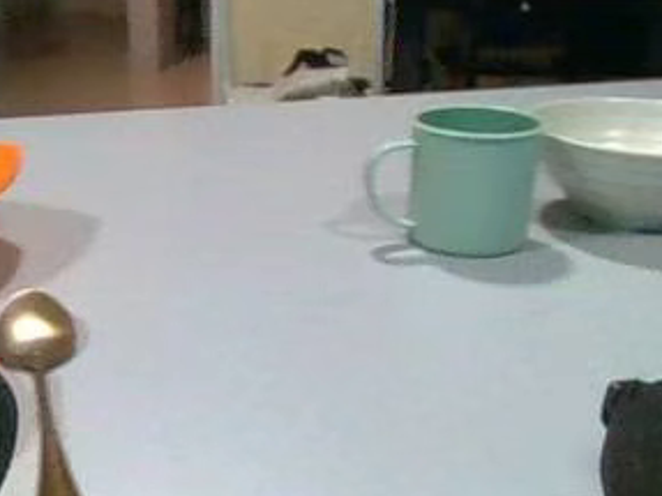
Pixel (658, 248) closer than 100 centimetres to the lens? yes
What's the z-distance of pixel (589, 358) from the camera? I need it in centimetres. Depth: 47.4 centimetres.
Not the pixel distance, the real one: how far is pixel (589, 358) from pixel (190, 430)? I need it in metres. roughly 0.202 metres
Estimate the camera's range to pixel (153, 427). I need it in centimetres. The camera is 39.8 centimetres from pixel (153, 427).
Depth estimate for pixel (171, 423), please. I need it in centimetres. 40.3 centimetres from the camera.
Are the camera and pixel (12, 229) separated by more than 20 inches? yes
